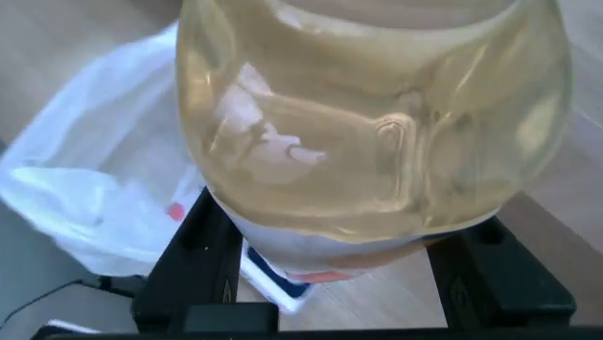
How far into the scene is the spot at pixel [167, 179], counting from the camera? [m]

approx. 0.380 m

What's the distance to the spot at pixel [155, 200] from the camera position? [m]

approx. 0.372 m

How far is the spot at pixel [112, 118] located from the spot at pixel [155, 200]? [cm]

approx. 10.3 cm

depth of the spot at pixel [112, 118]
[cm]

approx. 33.6 cm

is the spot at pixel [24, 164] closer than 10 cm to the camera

no

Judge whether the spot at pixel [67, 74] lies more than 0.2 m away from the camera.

yes

